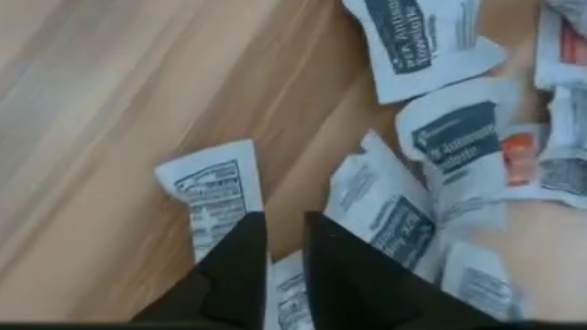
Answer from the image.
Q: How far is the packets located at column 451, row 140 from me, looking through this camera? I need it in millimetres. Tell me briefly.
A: Maybe 158 mm.
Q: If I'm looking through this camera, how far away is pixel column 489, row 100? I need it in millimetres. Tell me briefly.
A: Close to 164 mm.
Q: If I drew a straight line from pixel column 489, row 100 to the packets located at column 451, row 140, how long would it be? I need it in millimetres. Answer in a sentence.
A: I'd say 21 mm.
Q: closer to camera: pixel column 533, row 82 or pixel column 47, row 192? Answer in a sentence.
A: It looks like pixel column 47, row 192 is nearer.
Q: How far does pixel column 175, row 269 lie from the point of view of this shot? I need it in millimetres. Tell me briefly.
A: Estimated at 137 mm.
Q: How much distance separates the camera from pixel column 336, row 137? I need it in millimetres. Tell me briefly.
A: About 151 mm.
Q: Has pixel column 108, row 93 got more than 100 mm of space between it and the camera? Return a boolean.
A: True
